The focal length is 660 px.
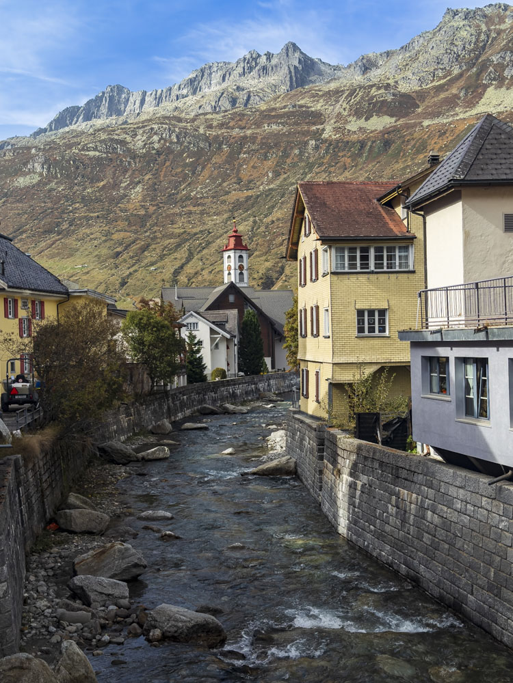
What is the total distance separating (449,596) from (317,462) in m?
11.2

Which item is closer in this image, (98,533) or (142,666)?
(142,666)

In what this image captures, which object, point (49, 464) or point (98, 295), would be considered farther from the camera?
point (98, 295)

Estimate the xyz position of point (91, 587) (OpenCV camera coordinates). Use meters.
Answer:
(-4.20, 6.30, 16.73)

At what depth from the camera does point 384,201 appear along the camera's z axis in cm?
3431

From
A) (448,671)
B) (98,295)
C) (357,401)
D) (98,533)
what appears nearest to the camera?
(448,671)

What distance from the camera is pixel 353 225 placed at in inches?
1304

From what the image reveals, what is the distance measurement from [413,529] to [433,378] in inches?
174

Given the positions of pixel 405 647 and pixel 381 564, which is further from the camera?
pixel 381 564

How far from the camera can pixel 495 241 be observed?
22734 mm

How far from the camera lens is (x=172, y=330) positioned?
176 feet

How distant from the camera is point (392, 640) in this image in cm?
1472

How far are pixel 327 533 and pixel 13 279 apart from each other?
1100 inches

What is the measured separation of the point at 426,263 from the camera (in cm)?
2722

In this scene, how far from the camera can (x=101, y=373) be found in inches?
1211

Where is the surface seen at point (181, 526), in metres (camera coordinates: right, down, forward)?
(-2.74, 6.78, 23.94)

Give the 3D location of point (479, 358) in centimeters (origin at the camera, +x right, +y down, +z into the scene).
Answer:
(567, 43, 1669)

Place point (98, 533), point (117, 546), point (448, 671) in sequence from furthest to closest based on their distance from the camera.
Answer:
point (98, 533) → point (117, 546) → point (448, 671)

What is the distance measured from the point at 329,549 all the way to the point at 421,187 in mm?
14094

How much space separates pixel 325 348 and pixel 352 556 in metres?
14.8

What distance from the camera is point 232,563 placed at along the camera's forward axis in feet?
65.9

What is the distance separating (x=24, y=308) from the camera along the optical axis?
4094 cm

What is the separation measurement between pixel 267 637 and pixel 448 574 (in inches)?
182
